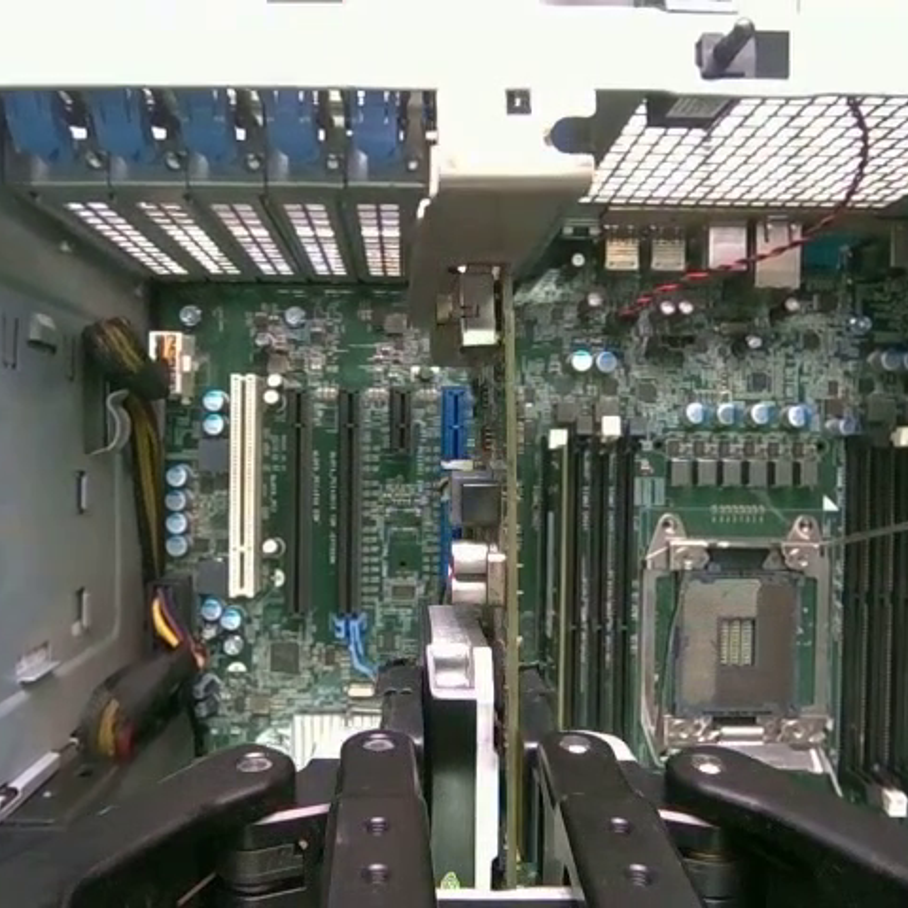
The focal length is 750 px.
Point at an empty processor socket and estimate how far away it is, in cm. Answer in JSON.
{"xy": [740, 646], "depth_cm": 29.9}
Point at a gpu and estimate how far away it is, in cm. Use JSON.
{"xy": [464, 717], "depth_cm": 12.5}
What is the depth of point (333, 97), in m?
0.184
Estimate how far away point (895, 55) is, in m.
0.150
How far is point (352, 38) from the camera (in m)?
0.148
